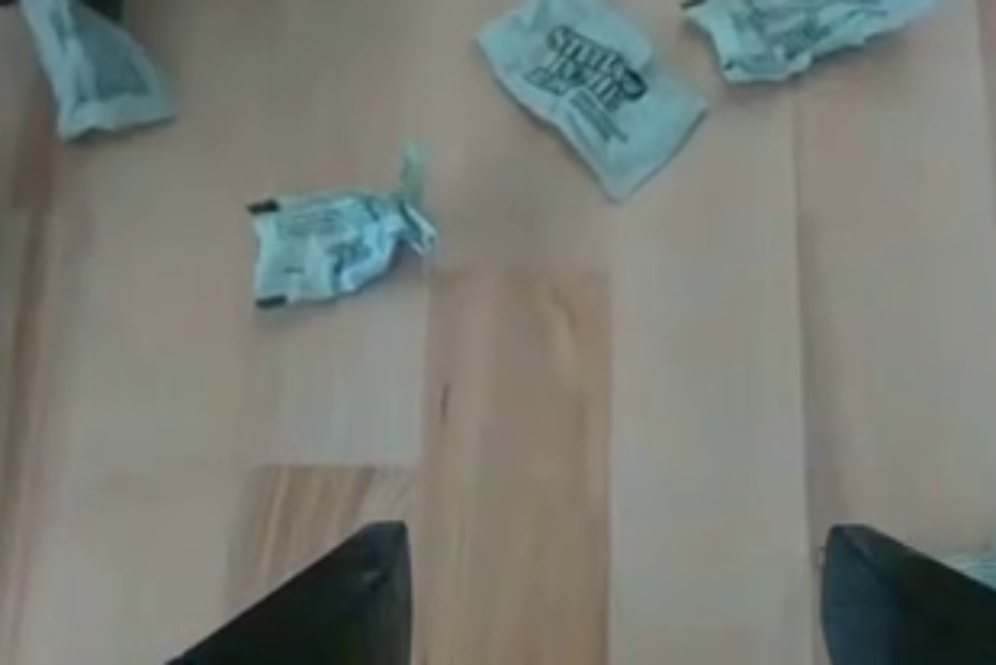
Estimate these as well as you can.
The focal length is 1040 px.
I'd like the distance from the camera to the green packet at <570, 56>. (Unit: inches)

10.1

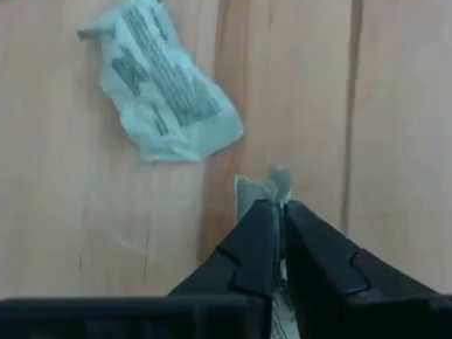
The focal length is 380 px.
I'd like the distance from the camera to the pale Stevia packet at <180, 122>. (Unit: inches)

4.2

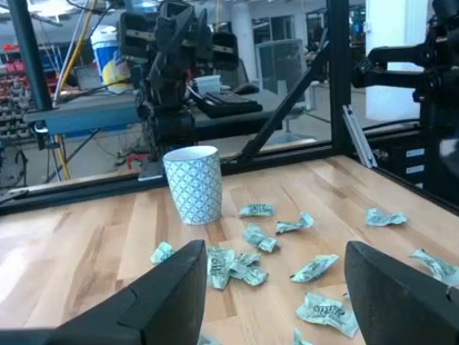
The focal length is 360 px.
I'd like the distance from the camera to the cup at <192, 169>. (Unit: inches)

19.5

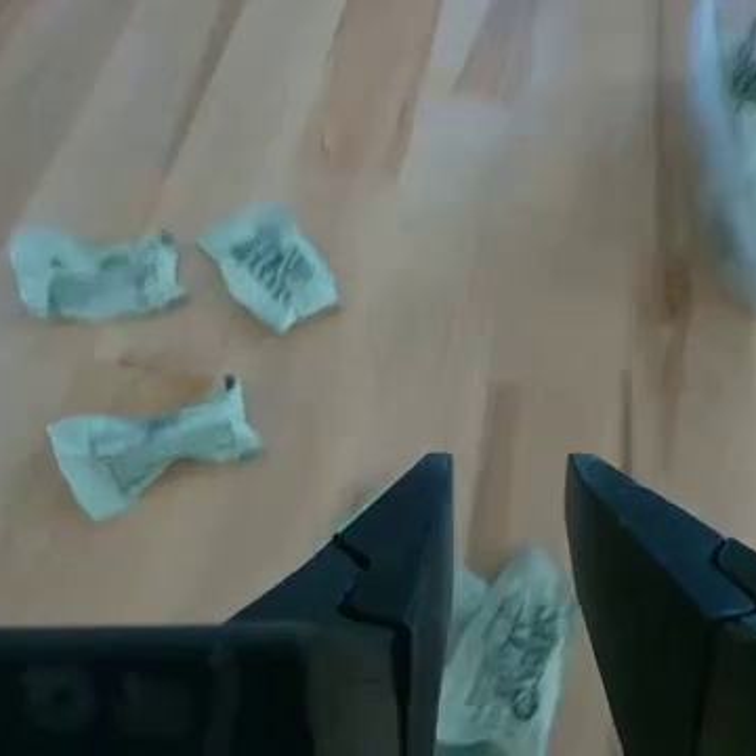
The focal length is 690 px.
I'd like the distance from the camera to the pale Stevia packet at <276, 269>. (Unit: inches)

9.2

